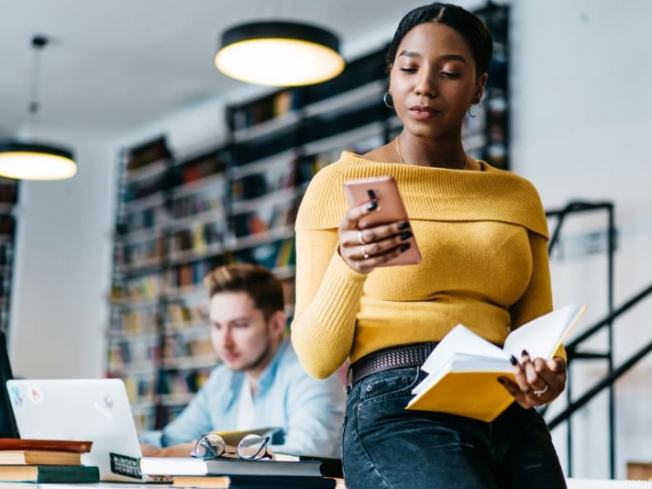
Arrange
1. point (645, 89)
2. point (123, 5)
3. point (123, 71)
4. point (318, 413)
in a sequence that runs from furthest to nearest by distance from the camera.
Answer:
point (123, 71) > point (123, 5) > point (645, 89) > point (318, 413)

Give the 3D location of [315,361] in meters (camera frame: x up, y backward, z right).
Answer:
(-0.15, -1.26, -0.01)

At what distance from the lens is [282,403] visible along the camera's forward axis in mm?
2781

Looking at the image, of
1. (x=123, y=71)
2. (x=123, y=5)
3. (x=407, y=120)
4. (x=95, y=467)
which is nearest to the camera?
(x=407, y=120)

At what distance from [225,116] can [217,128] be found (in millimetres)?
115

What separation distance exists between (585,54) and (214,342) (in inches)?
110

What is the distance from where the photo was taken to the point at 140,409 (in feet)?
25.3

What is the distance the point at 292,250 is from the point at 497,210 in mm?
5104

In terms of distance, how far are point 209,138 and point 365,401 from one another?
20.5 ft

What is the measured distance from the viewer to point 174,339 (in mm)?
7552

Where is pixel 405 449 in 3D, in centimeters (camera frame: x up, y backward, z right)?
(-24, -113, 9)

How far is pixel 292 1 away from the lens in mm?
5627

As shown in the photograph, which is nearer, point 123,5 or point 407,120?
point 407,120

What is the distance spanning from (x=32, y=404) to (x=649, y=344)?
302 cm

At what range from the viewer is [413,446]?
1.13 metres

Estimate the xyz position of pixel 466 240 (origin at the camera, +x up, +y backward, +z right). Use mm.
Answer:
(5, -1272, 184)

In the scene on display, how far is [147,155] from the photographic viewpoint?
7989 mm

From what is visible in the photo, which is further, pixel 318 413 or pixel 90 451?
pixel 318 413

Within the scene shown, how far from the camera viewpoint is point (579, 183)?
192 inches

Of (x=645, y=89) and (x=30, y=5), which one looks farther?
(x=30, y=5)

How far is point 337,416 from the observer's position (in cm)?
260

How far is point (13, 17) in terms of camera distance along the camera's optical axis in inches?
235

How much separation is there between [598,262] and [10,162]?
360cm
